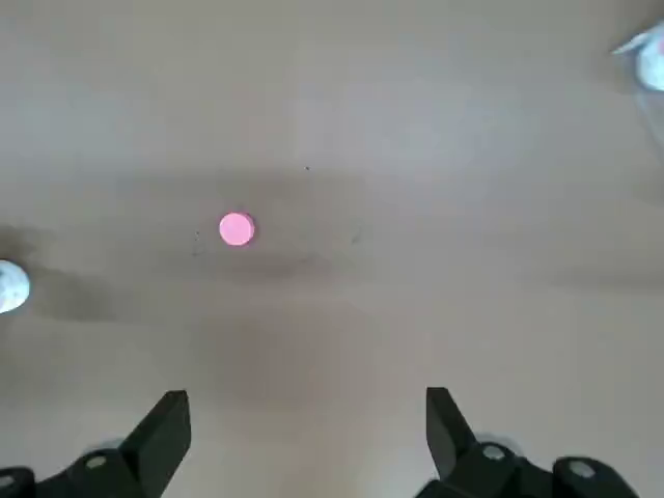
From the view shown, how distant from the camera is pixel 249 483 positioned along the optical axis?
0.561m

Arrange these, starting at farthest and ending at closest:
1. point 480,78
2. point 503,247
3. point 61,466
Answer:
point 61,466
point 503,247
point 480,78

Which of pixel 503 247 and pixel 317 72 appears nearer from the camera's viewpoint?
pixel 317 72

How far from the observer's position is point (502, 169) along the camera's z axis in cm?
45.3

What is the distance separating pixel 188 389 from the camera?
532mm

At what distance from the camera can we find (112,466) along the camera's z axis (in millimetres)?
94

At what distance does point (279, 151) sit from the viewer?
18.09 inches

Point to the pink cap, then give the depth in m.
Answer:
[236,229], 0.470 m

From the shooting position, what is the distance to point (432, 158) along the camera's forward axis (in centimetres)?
45.4

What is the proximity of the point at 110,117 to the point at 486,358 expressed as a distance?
0.536m

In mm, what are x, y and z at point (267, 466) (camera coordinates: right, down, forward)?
(-92, 299, 553)

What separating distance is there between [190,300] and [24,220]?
224 millimetres

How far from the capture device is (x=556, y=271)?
47.6cm

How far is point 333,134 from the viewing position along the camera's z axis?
0.453 m

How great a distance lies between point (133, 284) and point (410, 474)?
446 millimetres

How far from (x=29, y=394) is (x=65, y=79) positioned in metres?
0.417

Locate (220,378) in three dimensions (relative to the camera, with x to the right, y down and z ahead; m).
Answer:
(-0.149, 0.167, 0.526)

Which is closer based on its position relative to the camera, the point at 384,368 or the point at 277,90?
the point at 277,90
